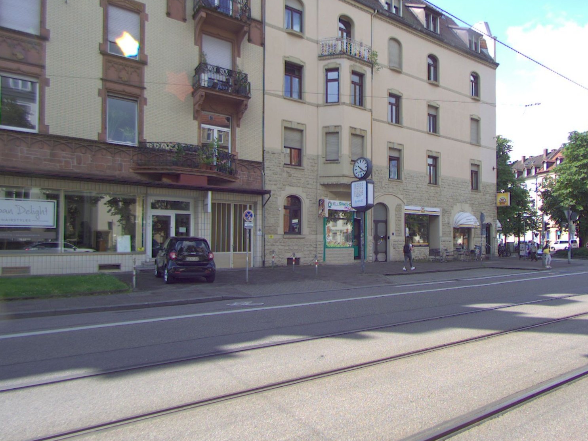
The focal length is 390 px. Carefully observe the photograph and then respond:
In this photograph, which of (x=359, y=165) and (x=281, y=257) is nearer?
(x=359, y=165)

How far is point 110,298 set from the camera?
33.2ft

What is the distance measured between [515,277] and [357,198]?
24.1 feet

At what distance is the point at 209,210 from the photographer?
61.1 ft

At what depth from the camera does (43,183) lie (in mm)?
14939

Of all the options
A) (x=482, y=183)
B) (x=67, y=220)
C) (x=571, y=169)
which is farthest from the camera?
(x=571, y=169)

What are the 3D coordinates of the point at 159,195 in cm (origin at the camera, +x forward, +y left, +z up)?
(1776, 599, 109)

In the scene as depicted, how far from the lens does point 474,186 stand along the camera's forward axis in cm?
3011

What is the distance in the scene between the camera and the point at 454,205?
28250 millimetres

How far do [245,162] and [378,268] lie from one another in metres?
8.16

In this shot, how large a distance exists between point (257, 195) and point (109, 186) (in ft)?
21.6

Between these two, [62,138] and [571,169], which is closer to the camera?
[62,138]

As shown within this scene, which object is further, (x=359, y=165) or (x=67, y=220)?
(x=67, y=220)

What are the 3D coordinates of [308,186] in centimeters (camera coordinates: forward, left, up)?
(2124, -78, 175)

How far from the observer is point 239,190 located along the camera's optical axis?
19153 mm

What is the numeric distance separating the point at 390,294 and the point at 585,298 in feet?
15.8

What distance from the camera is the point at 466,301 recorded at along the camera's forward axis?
30.2 ft

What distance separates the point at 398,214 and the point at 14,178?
19.8 meters

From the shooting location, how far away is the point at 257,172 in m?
19.7

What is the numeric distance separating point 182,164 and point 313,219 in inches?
303

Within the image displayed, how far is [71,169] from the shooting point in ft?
50.8

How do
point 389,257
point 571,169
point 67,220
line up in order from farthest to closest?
point 571,169
point 389,257
point 67,220

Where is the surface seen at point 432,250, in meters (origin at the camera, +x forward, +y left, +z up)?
(26.61, -9.62, -1.99)
